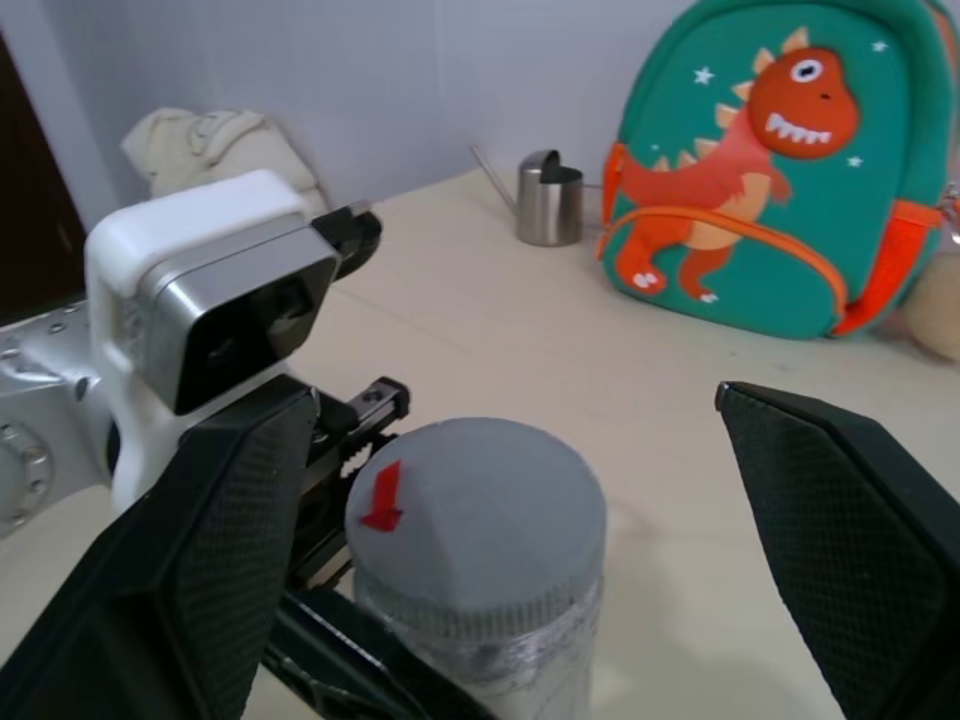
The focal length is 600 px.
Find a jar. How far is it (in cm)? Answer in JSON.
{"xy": [495, 660], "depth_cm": 11.5}
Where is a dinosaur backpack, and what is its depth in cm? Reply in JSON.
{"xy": [765, 167], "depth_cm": 44.9}
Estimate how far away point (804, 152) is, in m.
0.43
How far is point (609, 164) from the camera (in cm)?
54.1
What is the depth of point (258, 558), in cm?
7.6
